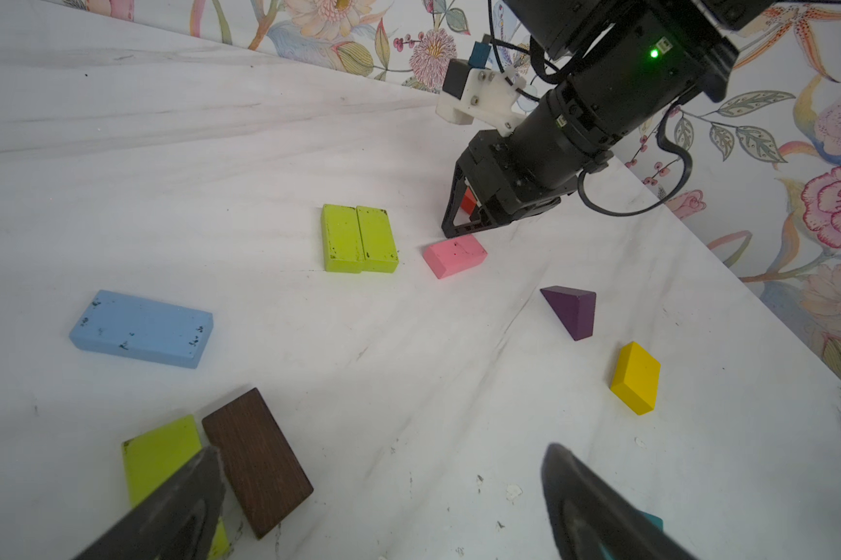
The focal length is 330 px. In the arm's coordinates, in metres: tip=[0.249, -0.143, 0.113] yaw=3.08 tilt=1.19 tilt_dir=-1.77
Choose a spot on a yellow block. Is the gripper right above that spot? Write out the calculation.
Yellow block: at (635, 380)
Spot straight below the gripper: (316, 516)
Gap right in the picture ≈ 0.266 m
Gap up in the picture ≈ 0.097 m
Picture right, in the arm's axes = (cos(yaw), sin(yaw)) = (cos(3.08), sin(3.08)) = (-0.998, 0.062)
Picture up, in the arm's axes = (-sin(yaw), cos(yaw)) = (-0.062, -0.998)
Move = gap right × picture right + gap up × picture up = 0.266 × (-0.998, 0.062) + 0.097 × (-0.062, -0.998) = (-0.271, -0.080) m
Goal = tip + move = (0.249, -0.143) + (-0.271, -0.080) = (-0.022, -0.223) m
Distance to move = √((-0.271)² + (-0.080)²) = 0.283 m
Lined up (within 0.02 m)? 0.283 ≥ 0.02, so no
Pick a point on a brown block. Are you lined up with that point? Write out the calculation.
Brown block: at (263, 470)
Spot straight below the gripper: (316, 516)
Gap right in the picture ≈ -0.031 m
Gap up in the picture ≈ 0.015 m
Picture right, in the arm's axes = (cos(yaw), sin(yaw)) = (cos(3.08), sin(3.08)) = (-0.998, 0.062)
Picture up, in the arm's axes = (-sin(yaw), cos(yaw)) = (-0.062, -0.998)
Move = gap right × picture right + gap up × picture up = -0.031 × (-0.998, 0.062) + 0.015 × (-0.062, -0.998) = (0.030, -0.017) m
Goal = tip + move = (0.249, -0.143) + (0.030, -0.017) = (0.279, -0.160) m
Distance to move = √(0.030² + (-0.017)²) = 0.034 m
Lined up (within 0.02 m)? 0.034 ≥ 0.02, so no
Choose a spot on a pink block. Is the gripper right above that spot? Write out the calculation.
Pink block: at (454, 255)
Spot straight below the gripper: (316, 516)
Gap right in the picture ≈ 0.102 m
Gap up in the picture ≈ 0.191 m
Picture right, in the arm's axes = (cos(yaw), sin(yaw)) = (cos(3.08), sin(3.08)) = (-0.998, 0.062)
Picture up, in the arm's axes = (-sin(yaw), cos(yaw)) = (-0.062, -0.998)
Move = gap right × picture right + gap up × picture up = 0.102 × (-0.998, 0.062) + 0.191 × (-0.062, -0.998) = (-0.114, -0.184) m
Goal = tip + move = (0.249, -0.143) + (-0.114, -0.184) = (0.135, -0.327) m
Distance to move = √((-0.114)² + (-0.184)²) = 0.216 m
Lined up (within 0.02 m)? 0.216 ≥ 0.02, so no
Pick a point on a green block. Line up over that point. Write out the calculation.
Green block: at (380, 251)
Spot straight below the gripper: (316, 516)
Gap right in the picture ≈ 0.029 m
Gap up in the picture ≈ 0.173 m
Picture right, in the arm's axes = (cos(yaw), sin(yaw)) = (cos(3.08), sin(3.08)) = (-0.998, 0.062)
Picture up, in the arm's axes = (-sin(yaw), cos(yaw)) = (-0.062, -0.998)
Move = gap right × picture right + gap up × picture up = 0.029 × (-0.998, 0.062) + 0.173 × (-0.062, -0.998) = (-0.040, -0.171) m
Goal = tip + move = (0.249, -0.143) + (-0.040, -0.171) = (0.209, -0.314) m
Distance to move = √((-0.040)² + (-0.171)²) = 0.176 m
Already lined up (within 0.02 m)? 0.176 ≥ 0.02, so no
